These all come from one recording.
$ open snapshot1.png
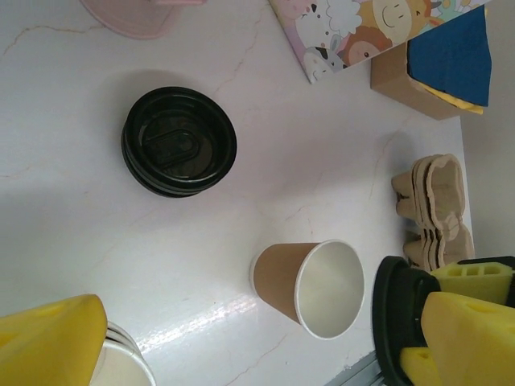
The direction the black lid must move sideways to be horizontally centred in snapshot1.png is right.
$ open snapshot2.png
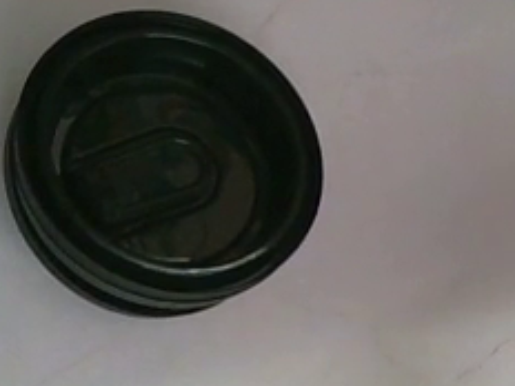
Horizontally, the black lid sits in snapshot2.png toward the left.
